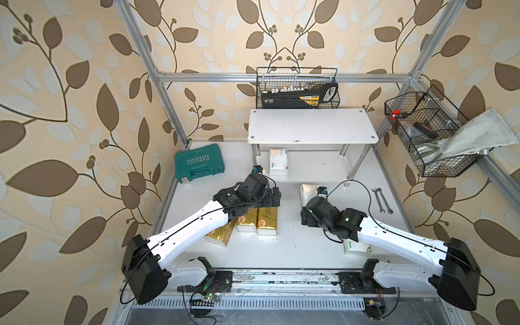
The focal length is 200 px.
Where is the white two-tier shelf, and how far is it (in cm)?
(313, 125), 80.5 cm
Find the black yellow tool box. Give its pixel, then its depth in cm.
(307, 96), 82.4 cm
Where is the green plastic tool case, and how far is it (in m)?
(206, 161), 1.069 m
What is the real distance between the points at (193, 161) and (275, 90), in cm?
57.3
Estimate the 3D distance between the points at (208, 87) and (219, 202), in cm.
68.8
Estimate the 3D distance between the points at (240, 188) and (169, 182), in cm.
69.3
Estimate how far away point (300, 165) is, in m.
1.05
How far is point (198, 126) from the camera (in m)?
1.19
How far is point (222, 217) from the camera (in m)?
0.50
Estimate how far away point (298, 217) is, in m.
0.92
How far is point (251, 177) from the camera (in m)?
0.58
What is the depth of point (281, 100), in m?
0.84
